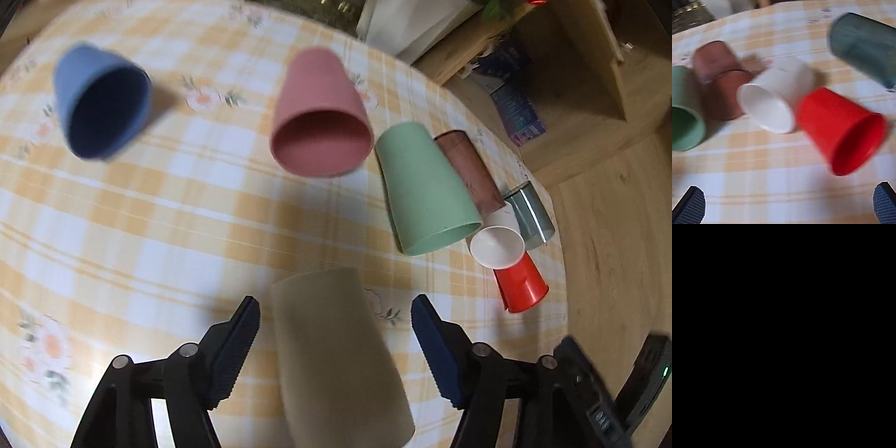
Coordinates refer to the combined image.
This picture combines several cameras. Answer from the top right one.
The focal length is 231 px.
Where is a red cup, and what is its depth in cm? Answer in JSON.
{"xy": [839, 131], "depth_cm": 17.2}
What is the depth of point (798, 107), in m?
0.215
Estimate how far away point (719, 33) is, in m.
0.409
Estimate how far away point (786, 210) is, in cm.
20.2
